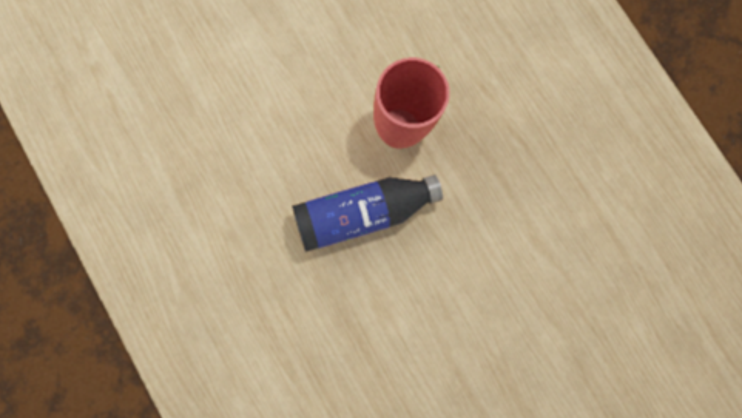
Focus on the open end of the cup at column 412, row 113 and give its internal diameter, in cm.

6.6 centimeters

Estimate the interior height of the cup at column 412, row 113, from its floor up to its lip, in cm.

11.0 centimeters

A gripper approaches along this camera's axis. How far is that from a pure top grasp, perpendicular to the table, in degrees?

12°

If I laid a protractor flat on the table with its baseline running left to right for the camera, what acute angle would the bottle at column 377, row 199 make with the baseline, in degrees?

18°

